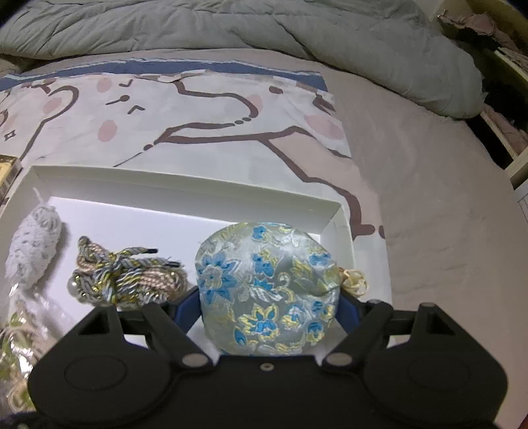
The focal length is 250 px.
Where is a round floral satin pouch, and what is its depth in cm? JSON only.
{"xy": [268, 283], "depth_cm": 11.4}
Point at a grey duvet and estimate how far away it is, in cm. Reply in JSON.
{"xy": [385, 42], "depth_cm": 51.1}
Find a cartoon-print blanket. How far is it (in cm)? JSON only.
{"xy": [270, 131], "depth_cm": 30.0}
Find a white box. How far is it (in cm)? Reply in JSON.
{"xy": [169, 213], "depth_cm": 21.2}
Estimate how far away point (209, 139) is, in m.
0.275
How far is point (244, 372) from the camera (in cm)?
5.2
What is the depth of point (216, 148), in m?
0.270
